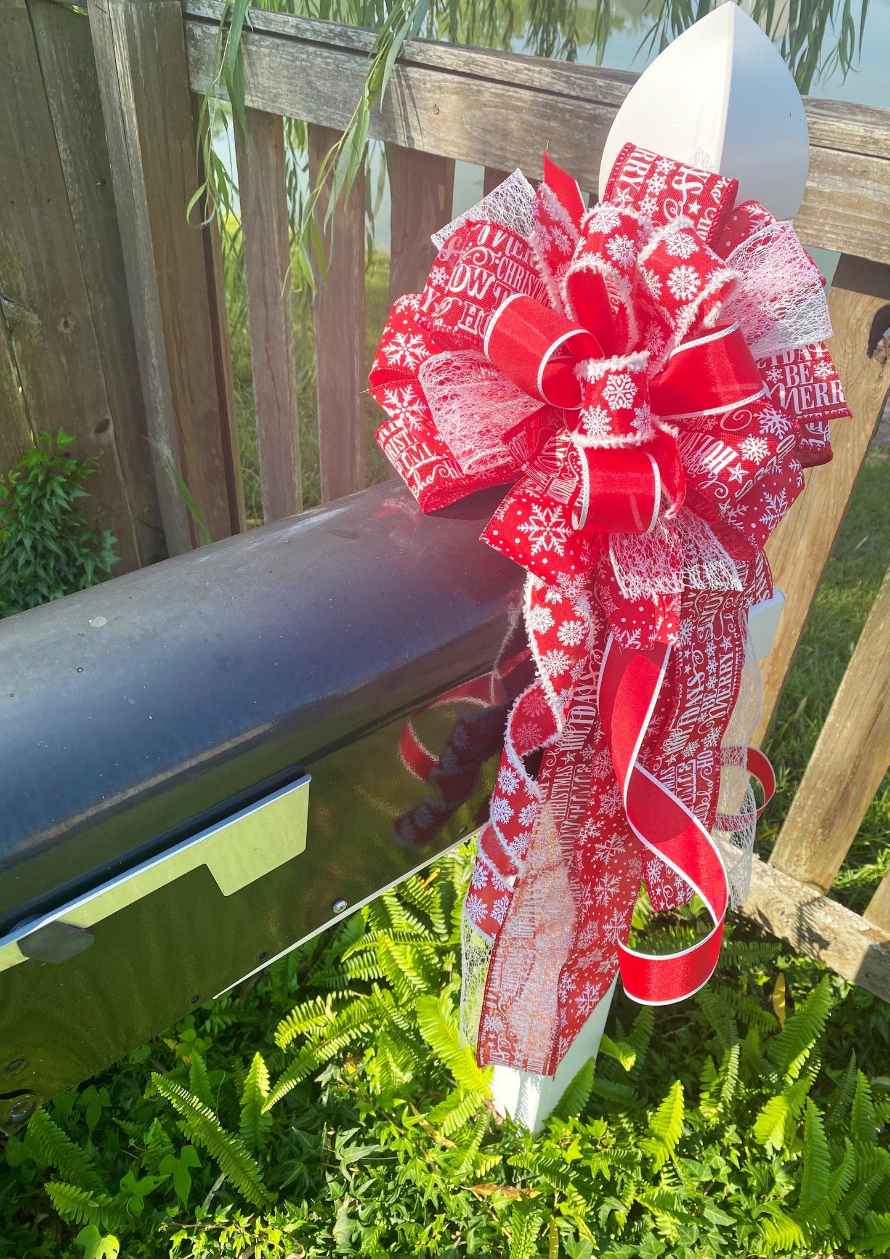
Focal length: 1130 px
From the lens, the red ribbon loop at <707, 377> is about 76.8 cm away.
